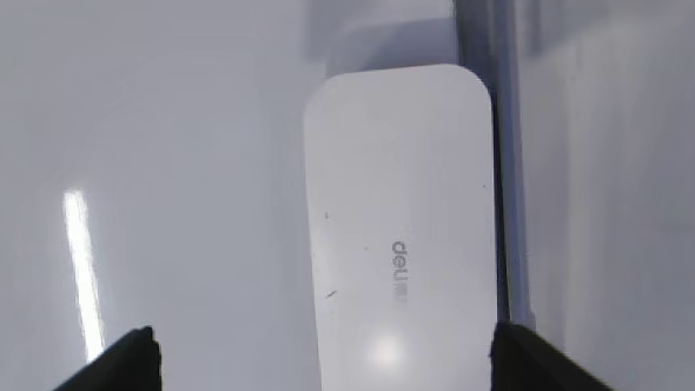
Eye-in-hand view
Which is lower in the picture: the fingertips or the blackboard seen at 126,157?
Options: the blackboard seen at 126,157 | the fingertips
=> the fingertips
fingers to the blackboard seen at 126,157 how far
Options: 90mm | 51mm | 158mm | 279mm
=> 158mm
